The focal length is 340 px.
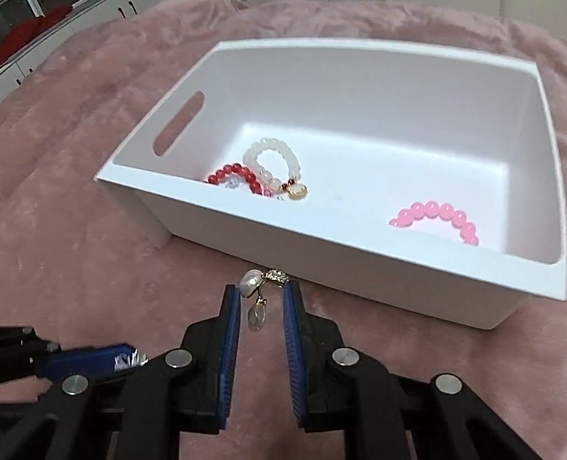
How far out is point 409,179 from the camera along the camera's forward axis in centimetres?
26.7

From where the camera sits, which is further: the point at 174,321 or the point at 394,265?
the point at 174,321

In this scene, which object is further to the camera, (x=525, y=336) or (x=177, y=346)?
(x=177, y=346)

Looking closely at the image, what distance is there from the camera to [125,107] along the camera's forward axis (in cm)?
40.3

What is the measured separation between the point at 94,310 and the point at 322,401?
0.248 m

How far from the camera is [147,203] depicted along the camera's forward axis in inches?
9.80

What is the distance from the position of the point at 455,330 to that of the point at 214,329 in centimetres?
16.6

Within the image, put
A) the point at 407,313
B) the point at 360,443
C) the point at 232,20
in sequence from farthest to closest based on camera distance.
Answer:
the point at 232,20 > the point at 407,313 > the point at 360,443

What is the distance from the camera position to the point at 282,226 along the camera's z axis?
0.151 m

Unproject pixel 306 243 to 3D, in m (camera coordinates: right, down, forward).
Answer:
(0.012, 0.007, 0.177)

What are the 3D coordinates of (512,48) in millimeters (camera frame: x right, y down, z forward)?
(306, -229, 318)

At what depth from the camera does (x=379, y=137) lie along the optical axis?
292 millimetres

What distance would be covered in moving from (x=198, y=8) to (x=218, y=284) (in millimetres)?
585

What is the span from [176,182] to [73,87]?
44.2cm

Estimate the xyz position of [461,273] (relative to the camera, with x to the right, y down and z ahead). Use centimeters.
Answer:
(6.9, 1.8, 11.8)

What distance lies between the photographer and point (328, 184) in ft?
0.933

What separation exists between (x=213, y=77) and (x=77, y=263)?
0.223 metres

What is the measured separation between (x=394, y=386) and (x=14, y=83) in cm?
181.2

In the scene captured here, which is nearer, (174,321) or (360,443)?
(360,443)

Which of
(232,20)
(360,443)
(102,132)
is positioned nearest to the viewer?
(360,443)

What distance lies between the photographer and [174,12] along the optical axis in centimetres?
53.6

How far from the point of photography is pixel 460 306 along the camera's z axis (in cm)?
16.7

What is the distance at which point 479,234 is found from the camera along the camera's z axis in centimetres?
22.4
